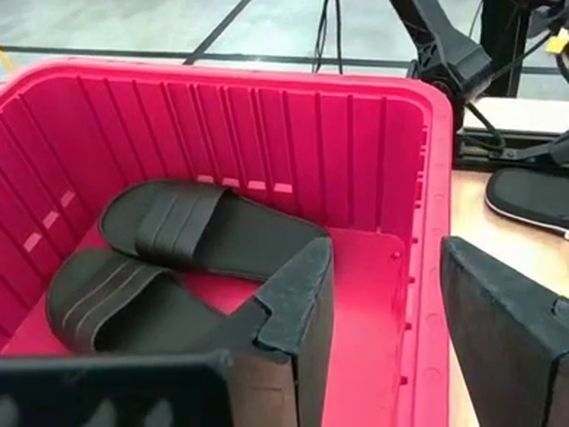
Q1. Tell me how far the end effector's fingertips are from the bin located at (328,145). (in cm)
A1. About 38.1 centimetres.

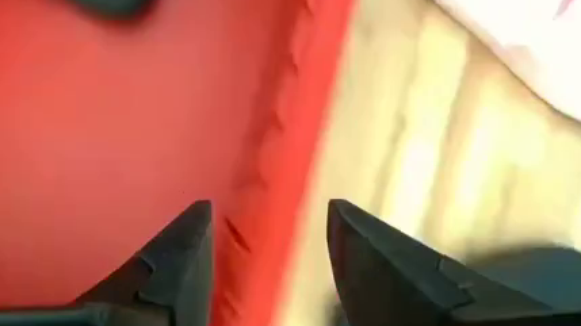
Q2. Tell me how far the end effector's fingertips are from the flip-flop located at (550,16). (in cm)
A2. About 40.9 centimetres.

